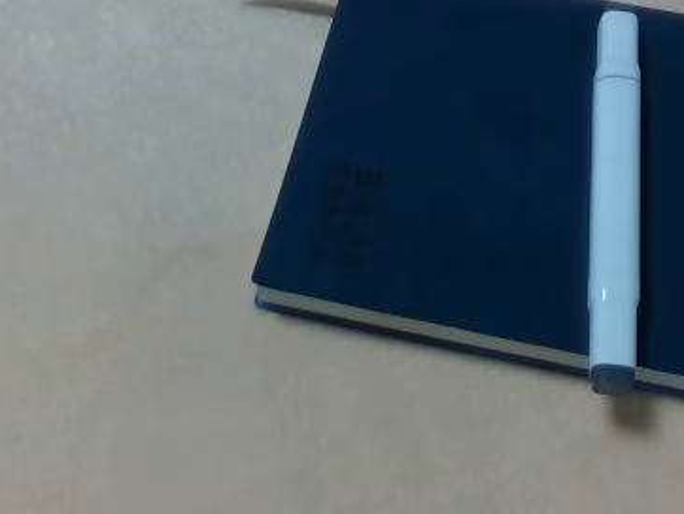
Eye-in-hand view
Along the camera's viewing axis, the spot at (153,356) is 371 millimeters out.
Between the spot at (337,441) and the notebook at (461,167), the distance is 105 millimeters.
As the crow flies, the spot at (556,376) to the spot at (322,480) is 83 millimeters.
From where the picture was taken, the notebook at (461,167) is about 394 millimeters away.
